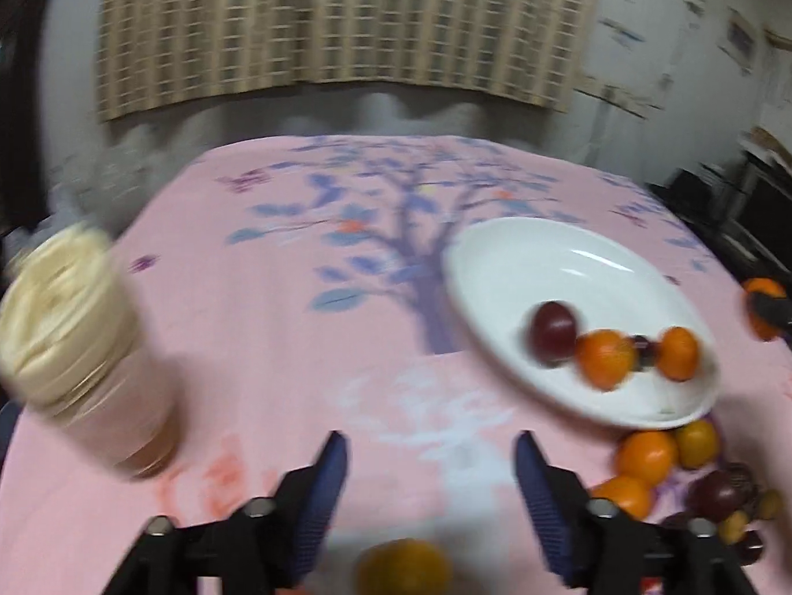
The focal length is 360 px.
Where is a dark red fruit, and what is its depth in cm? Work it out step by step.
Pixel: (551, 331)
Edge pixels: (546, 364), (557, 302)
Apparent size = √((557 − 546)² + (364 − 302)²) = 63 px
Real size ≈ 4.2 cm
Distance from the camera = focal length × real size ÷ apparent size = 360 × 4.2 ÷ 63 = 24.0 cm
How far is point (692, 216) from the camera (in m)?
0.938
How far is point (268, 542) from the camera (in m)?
0.066
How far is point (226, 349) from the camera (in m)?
0.213
